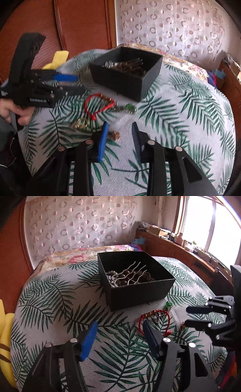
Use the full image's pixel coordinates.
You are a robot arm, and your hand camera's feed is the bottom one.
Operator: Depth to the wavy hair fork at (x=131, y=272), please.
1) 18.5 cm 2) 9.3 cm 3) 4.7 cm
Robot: 1) 18.5 cm
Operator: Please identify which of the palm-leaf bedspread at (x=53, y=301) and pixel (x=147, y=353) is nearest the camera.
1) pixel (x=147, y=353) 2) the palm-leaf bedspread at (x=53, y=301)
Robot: 1) pixel (x=147, y=353)
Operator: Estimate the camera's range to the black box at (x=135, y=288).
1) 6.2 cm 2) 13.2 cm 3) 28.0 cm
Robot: 2) 13.2 cm
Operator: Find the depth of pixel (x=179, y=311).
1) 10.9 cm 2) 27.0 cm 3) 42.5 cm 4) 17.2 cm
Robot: 4) 17.2 cm
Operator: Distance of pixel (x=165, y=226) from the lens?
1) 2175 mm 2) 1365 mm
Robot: 2) 1365 mm
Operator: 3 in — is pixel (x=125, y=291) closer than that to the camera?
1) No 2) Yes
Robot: 1) No
